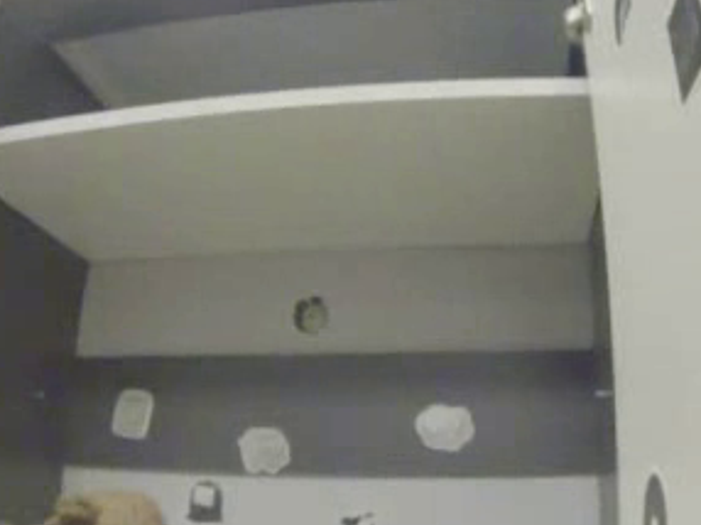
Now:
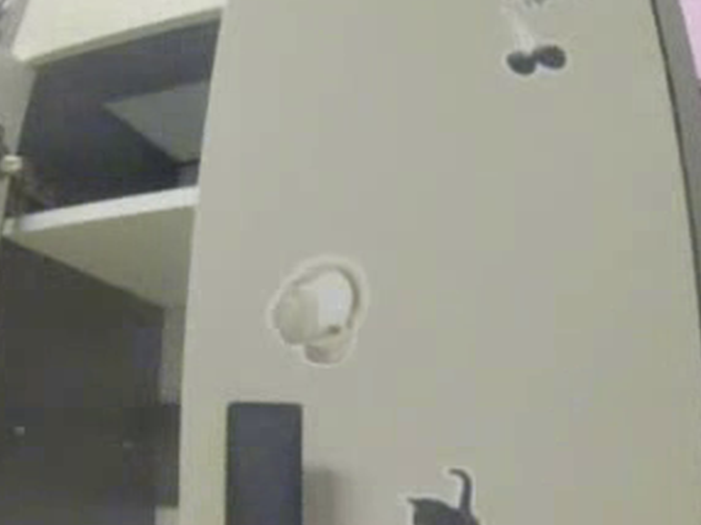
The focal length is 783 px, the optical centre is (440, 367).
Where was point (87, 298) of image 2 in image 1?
[12, 231]
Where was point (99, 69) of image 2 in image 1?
[56, 5]
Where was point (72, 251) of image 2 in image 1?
[5, 179]
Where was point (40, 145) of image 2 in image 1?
out of view
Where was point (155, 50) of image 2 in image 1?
out of view
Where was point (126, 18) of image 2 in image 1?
out of view
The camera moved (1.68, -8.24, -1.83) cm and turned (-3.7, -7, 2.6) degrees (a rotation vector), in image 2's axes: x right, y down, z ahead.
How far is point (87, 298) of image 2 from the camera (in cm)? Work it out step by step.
Match in image 1: (12, 231)
Lens distortion: too large to triangulate
Estimated depth ≈ 64.8 cm
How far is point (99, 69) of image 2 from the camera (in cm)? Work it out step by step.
Match in image 1: (56, 5)
Lens distortion: too large to triangulate
Estimated depth ≈ 56.9 cm
